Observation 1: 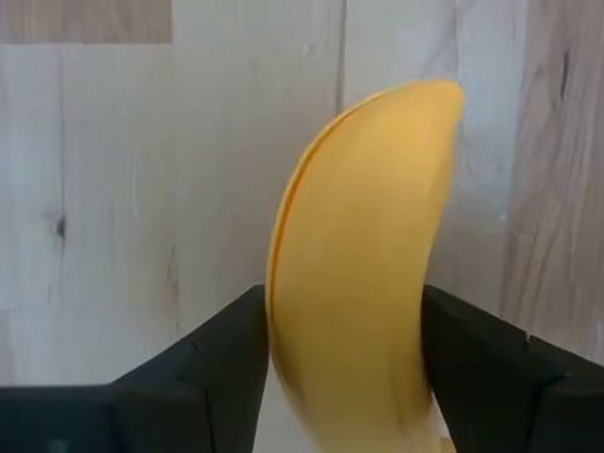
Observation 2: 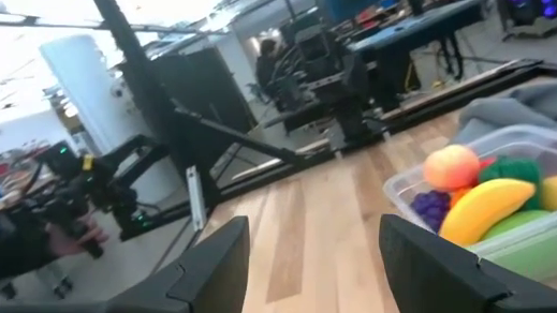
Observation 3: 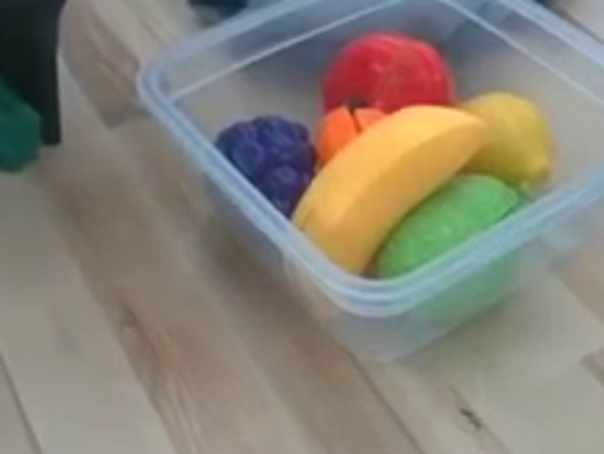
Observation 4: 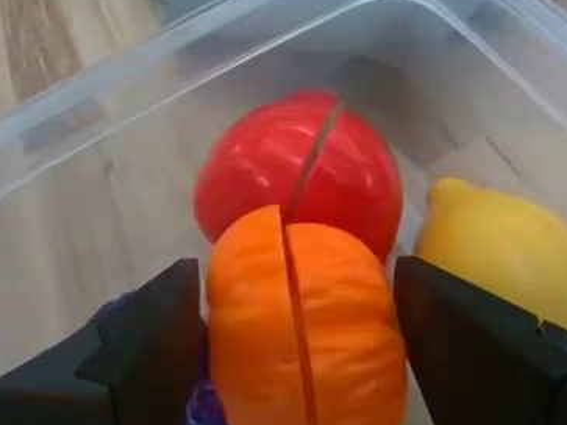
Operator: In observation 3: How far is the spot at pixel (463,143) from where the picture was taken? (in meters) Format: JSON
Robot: {"estimate_m": 0.342}
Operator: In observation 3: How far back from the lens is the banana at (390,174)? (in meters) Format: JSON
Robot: {"estimate_m": 0.336}
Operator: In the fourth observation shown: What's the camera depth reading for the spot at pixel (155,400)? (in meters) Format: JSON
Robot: {"estimate_m": 0.075}
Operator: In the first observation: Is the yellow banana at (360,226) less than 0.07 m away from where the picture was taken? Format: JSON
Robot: {"estimate": false}
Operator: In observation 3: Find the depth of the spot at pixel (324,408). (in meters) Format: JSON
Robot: {"estimate_m": 0.341}
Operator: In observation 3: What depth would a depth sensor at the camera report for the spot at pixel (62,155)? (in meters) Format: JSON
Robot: {"estimate_m": 0.457}
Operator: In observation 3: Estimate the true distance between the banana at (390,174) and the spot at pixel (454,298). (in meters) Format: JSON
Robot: {"estimate_m": 0.052}
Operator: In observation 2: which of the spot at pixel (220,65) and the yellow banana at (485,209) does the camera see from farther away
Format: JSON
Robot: {"estimate": "spot at pixel (220,65)"}
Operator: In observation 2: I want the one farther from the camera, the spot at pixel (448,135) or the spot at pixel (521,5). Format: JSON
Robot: {"estimate": "spot at pixel (521,5)"}
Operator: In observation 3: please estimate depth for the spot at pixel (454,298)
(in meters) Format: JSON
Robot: {"estimate_m": 0.334}
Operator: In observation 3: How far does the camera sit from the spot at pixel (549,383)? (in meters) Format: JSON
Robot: {"estimate_m": 0.343}
